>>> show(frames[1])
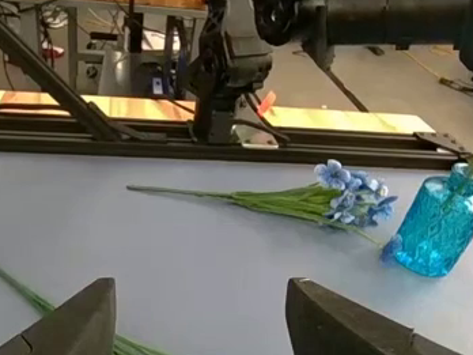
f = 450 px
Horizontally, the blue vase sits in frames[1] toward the right.
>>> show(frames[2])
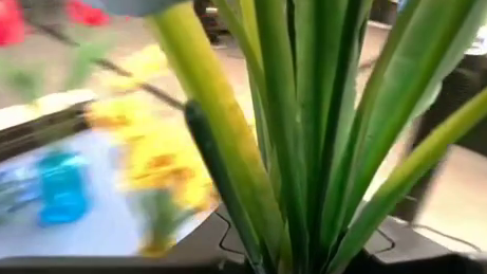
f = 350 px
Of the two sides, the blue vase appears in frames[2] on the left.
